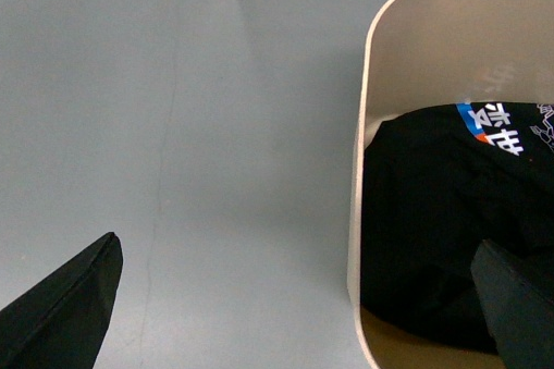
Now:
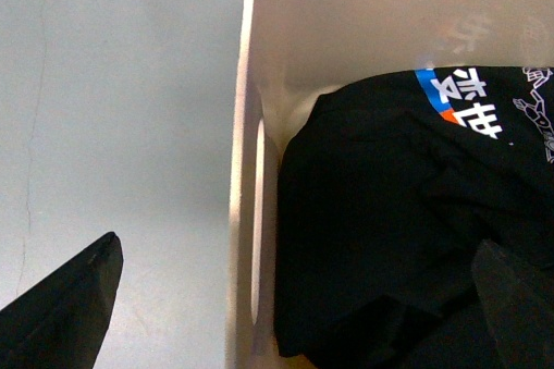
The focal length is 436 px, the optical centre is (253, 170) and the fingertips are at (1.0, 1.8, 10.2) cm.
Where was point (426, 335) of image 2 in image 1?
[463, 292]
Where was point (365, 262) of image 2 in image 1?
[417, 240]
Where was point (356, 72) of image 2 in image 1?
[411, 105]
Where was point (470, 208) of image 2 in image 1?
[497, 203]
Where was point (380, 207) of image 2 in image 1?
[429, 201]
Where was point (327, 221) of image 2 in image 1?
[389, 210]
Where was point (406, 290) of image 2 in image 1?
[446, 261]
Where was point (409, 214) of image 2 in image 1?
[451, 208]
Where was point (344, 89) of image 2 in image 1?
[401, 117]
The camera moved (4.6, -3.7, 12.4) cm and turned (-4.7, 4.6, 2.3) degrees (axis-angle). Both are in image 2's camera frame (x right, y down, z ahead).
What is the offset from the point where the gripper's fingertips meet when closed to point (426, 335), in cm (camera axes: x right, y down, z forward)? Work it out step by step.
Same point in image 1: (463, 292)
Lens distortion: small
Without the rotation = (463, 292) rotated by (4.7, -4.6, -2.3) degrees = (422, 243)
Shift in y = 243 - 335 = -92 px
Pixels from centre = 243 - 170 = 73 px
Depth = (focal length × move down - pixels from centre × move ahead) / shift = (436 × (-3.7) - 73 × 12.4) / (-92) = (-1613.2 - 905.2) / (-92) = -2518.4 / (-92) = 27.4 cm
Right of the camera ≈ 11.0 cm
Down from the camera ≈ 10.5 cm
From the fingertips = (right, down, depth) - fingertips = (11.0, 10.5, 27.4) - (1.0, 1.8, 10.2) = (10.0, 8.7, 17.2) cm
Between the fingers? no
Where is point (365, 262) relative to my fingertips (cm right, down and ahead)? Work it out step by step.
Same point in image 1: (417, 240)
Lens distortion: small
Without the rotation = (417, 240) rotated by (4.7, -4.6, -2.3) degrees = (379, 197)
Shift in y = 197 - 262 = -65 px
Pixels from centre = 197 - 170 = 27 px
Depth = (focal length × move down - pixels from centre × move ahead) / shift = (436 × (-3.7) - 27 × 12.4) / (-65) = (-1613.2 - 334.8) / (-65) = -1948 / (-65) = 30.0 cm
Right of the camera = (x - centre x) × depth / focal length = (365 - 253) × 30.0 / 436 = 7.7 cm
Down from the camera = (y - centre y) × depth / focal length = (262 - 170) × 30.0 / 436 = 6.3 cm
From the fingertips = (right, down, depth) - fingertips = (7.7, 6.3, 30.0) - (1.0, 1.8, 10.2) = (6.7, 4.5, 19.8) cm
Between the fingers? no
